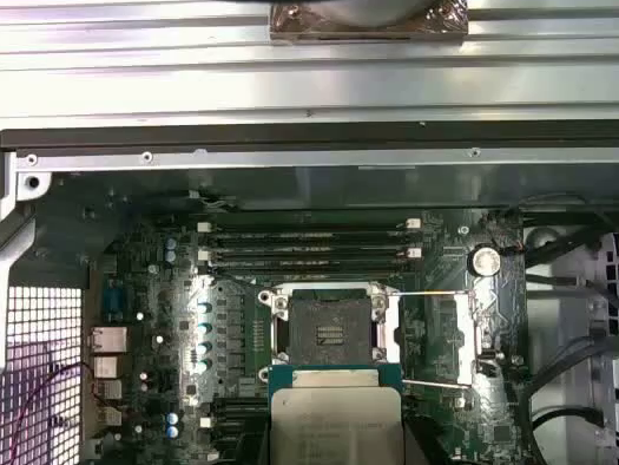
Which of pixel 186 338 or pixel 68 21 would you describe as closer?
pixel 186 338

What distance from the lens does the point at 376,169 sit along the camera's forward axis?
246 millimetres

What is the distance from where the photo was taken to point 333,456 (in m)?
0.148

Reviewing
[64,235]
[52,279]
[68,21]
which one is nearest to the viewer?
[64,235]

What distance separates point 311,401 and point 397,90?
11.45 inches

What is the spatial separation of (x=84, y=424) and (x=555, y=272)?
354 millimetres

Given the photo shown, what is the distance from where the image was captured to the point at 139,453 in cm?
32.6

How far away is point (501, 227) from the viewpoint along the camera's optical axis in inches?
13.53

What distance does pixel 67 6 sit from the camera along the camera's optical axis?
15.43 inches

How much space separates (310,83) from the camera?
382 millimetres

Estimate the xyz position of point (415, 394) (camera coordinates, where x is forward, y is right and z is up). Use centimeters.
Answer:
(33.0, 7.6, -11.6)

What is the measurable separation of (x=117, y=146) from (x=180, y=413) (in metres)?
0.210

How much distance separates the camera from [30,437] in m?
0.241

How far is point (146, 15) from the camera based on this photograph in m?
0.392

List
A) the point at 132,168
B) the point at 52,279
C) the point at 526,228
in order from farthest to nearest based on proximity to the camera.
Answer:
the point at 526,228, the point at 52,279, the point at 132,168

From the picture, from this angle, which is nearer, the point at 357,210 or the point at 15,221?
the point at 15,221

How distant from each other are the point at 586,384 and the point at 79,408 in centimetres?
35.8

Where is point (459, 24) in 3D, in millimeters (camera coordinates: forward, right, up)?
(378, 119, 165)

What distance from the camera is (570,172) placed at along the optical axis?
0.820ft

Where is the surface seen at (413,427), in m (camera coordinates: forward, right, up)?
(0.141, 0.032, -0.060)

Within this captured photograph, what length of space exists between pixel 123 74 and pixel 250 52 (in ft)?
0.345

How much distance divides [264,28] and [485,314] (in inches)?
11.20

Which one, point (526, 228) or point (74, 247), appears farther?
point (526, 228)
